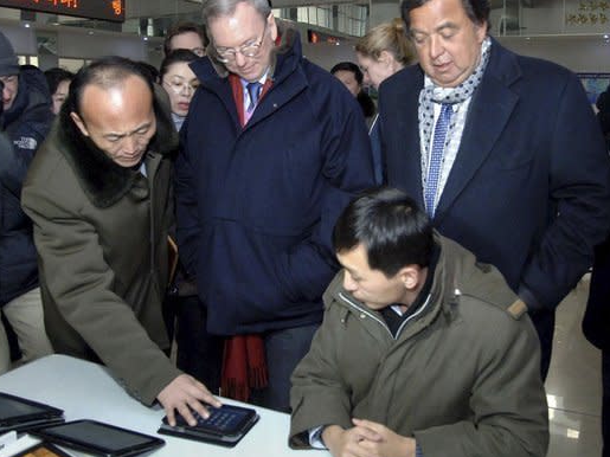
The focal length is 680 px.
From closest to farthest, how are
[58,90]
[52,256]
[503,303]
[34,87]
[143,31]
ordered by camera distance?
[503,303]
[52,256]
[34,87]
[58,90]
[143,31]

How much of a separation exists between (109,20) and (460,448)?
6448 mm

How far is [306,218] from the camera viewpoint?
189 cm

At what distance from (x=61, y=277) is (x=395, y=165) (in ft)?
2.91

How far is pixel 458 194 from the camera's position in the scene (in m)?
1.67

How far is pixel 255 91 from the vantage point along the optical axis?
193 cm

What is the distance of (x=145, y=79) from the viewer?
174cm

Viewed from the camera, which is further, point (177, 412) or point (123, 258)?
point (123, 258)

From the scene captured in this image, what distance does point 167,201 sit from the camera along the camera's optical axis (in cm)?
209

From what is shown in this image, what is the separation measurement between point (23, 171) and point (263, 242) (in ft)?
3.13

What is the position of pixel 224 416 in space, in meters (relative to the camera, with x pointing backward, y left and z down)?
(-1.45, 0.17, 0.39)

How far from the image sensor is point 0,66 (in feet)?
7.83

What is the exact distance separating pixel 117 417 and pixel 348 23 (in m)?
8.64

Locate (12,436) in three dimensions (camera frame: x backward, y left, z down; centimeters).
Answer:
(-131, 54, 38)

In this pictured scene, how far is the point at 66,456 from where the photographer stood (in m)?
1.25

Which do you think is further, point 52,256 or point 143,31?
point 143,31

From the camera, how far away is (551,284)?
1.65 m

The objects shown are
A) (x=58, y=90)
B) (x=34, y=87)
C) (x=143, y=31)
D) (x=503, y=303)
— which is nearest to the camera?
(x=503, y=303)

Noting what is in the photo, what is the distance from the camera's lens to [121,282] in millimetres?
1783

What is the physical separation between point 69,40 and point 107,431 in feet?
28.4

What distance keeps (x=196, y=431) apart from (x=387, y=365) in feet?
1.34

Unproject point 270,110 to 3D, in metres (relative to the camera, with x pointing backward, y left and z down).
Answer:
(-1.84, 0.09, -0.32)

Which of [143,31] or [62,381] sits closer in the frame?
[62,381]
